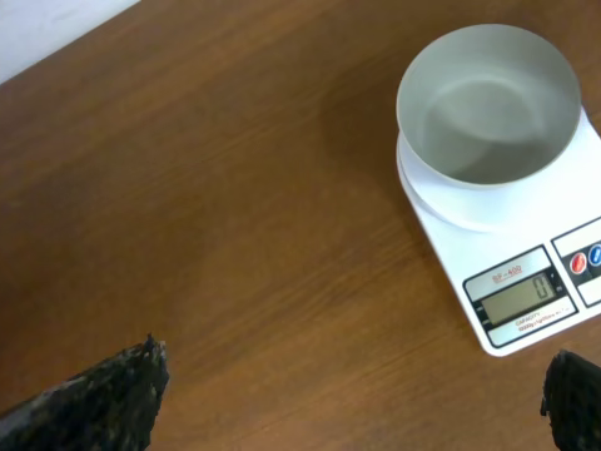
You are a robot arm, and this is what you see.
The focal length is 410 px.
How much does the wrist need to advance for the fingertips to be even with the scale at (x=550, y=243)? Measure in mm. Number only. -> 198
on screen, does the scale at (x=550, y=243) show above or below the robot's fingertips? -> above
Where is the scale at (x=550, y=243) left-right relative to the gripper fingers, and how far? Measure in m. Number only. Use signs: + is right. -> 0.142
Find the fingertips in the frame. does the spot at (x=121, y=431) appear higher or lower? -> lower
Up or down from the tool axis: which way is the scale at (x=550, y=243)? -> down
